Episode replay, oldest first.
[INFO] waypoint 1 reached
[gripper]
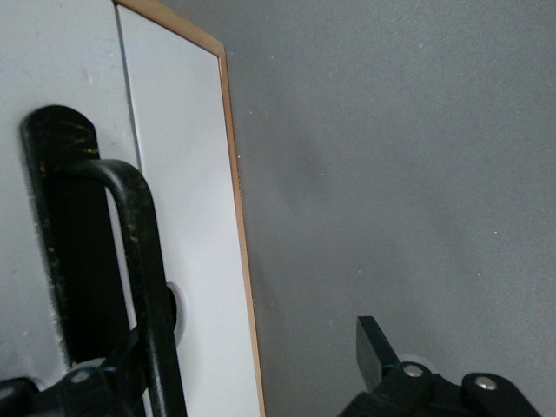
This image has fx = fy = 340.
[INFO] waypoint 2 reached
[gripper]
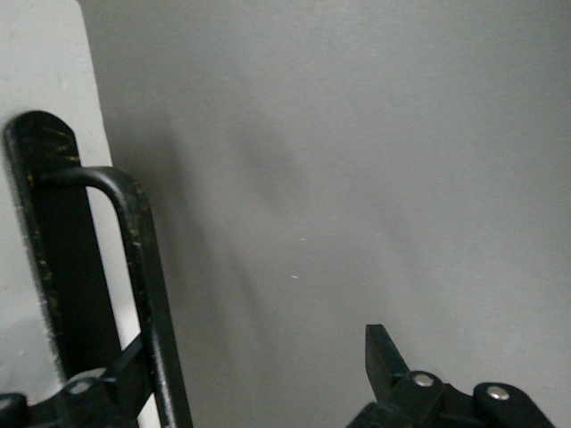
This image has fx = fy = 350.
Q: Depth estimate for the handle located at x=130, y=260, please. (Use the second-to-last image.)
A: 4.7 in
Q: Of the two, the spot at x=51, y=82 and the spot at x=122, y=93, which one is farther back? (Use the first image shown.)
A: the spot at x=122, y=93
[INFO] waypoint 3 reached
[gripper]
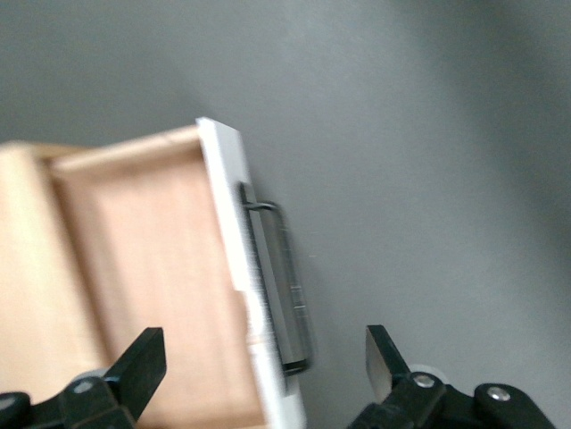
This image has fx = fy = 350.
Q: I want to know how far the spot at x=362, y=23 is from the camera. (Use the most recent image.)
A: 16.4 in
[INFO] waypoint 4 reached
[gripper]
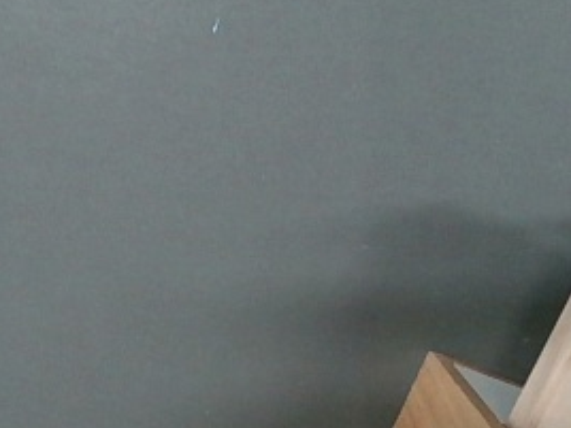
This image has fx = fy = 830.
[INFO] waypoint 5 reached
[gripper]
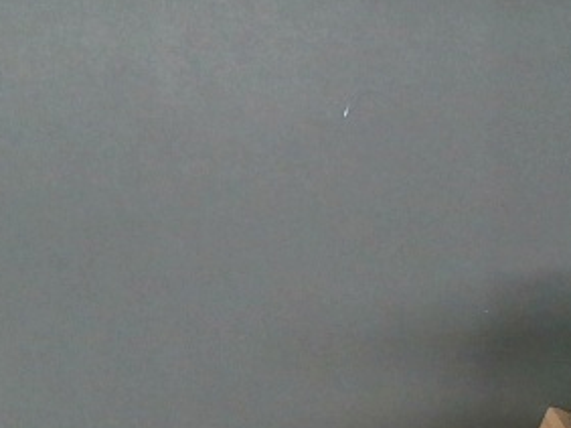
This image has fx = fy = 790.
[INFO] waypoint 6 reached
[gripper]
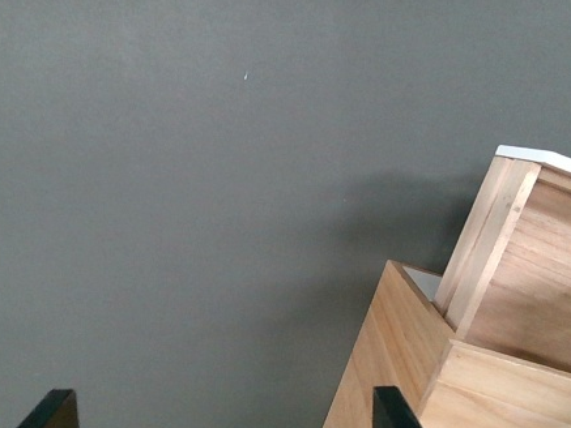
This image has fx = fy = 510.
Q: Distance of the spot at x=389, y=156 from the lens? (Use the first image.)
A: 9.5 in
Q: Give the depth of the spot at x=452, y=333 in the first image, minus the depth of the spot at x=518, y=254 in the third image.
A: -6.7 in
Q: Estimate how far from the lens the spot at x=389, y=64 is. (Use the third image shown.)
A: 16.5 in
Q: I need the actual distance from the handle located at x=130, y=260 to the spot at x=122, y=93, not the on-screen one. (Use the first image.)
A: 3.3 in
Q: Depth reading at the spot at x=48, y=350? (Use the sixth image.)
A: 23.3 in
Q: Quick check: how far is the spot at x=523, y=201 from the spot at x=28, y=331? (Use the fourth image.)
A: 13.3 in
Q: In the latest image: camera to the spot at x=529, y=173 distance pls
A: 15.0 in
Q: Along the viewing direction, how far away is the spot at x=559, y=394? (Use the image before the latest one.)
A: 21.3 in
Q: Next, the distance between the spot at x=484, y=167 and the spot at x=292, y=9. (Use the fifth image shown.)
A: 6.5 in
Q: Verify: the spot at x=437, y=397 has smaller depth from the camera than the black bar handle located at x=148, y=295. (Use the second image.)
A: yes
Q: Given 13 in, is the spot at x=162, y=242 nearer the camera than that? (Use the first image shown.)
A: yes
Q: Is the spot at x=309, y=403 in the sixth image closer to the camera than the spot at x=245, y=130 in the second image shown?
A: no
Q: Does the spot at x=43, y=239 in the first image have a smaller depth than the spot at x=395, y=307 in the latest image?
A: yes
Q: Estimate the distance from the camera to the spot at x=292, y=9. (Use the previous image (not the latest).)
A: 21.0 in
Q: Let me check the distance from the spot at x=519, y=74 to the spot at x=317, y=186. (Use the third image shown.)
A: 10.5 in
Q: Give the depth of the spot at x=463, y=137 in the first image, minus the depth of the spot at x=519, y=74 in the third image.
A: -6.7 in
